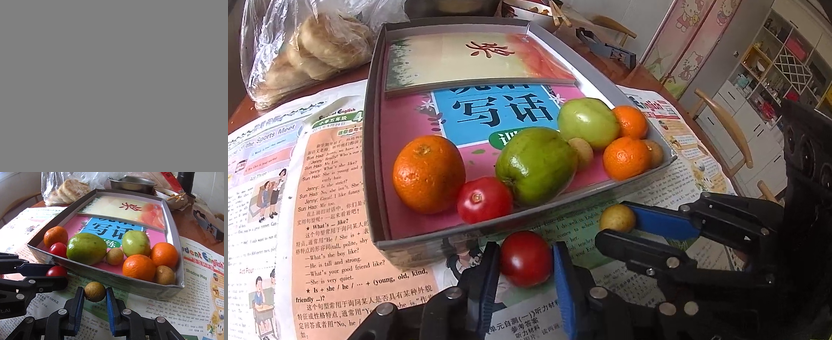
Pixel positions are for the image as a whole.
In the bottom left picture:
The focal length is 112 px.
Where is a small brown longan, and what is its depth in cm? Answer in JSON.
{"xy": [94, 291], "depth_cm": 10.9}
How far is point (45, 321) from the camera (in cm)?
7.1
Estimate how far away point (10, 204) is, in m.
0.677
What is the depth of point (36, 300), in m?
0.137
